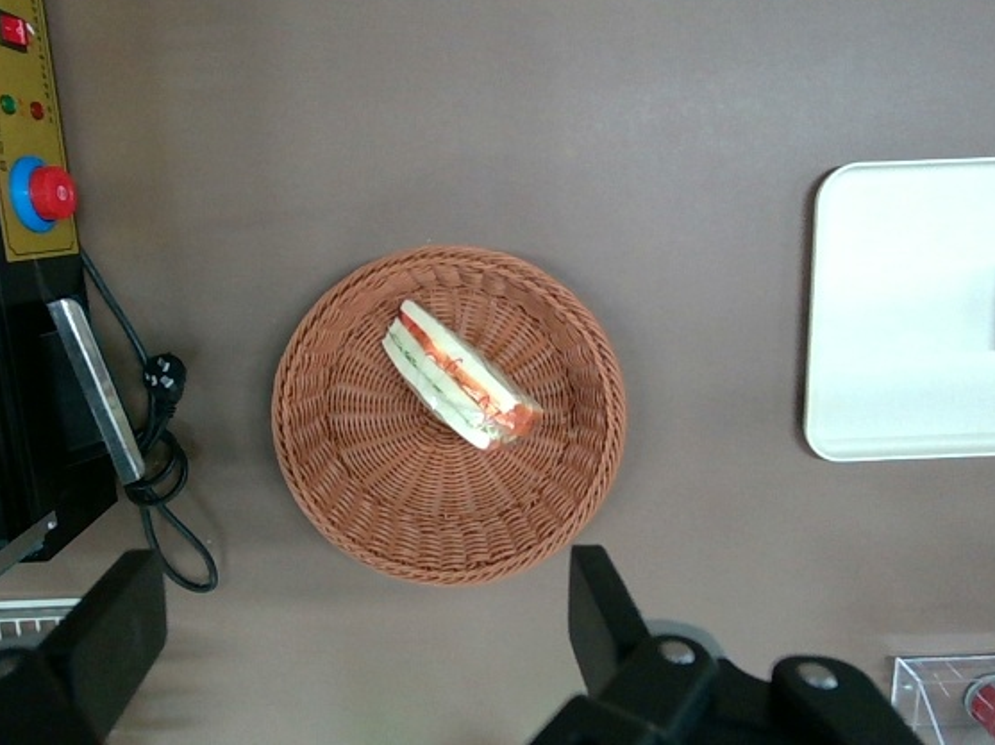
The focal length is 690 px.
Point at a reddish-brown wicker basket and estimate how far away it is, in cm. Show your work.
Location: (426, 508)
Opposite edges: (274, 415), (626, 415)
Size in pixels = 626 - 274 = 352 px
Physical size ≈ 29.3 cm
Depth = focal length × physical size / size in pixels = 690 × 29.3 / 352 = 57.4 cm
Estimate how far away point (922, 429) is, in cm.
63.1
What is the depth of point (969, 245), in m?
0.601
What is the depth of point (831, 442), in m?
0.634
